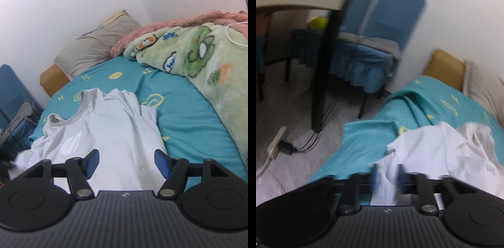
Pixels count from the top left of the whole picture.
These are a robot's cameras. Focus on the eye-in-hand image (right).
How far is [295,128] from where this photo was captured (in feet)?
2.128

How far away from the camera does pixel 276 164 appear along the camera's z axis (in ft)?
1.553

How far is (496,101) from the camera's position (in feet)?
2.022

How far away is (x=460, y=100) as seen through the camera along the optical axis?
536 millimetres

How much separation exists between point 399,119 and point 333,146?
0.492 metres

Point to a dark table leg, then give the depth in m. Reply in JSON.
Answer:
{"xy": [323, 72], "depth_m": 0.512}

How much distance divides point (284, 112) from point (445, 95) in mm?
834

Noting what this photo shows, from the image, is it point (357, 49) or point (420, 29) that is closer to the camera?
point (357, 49)

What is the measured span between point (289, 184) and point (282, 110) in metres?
0.473

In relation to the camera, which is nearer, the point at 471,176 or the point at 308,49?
the point at 471,176

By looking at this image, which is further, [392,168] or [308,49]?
[308,49]

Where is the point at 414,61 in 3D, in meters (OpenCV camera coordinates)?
(0.250, -0.473, 0.977)

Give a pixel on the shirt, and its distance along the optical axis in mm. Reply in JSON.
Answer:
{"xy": [444, 152], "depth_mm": 183}

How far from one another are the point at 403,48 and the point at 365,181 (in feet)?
3.459

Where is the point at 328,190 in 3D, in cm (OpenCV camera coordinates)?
(-3.1, 3.9, 7.4)

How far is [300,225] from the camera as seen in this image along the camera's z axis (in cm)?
4.1

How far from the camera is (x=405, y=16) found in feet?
2.636

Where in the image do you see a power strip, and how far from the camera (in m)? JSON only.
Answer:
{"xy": [276, 143], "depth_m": 0.485}

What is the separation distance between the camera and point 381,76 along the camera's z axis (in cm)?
72.6

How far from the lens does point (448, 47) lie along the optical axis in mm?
820
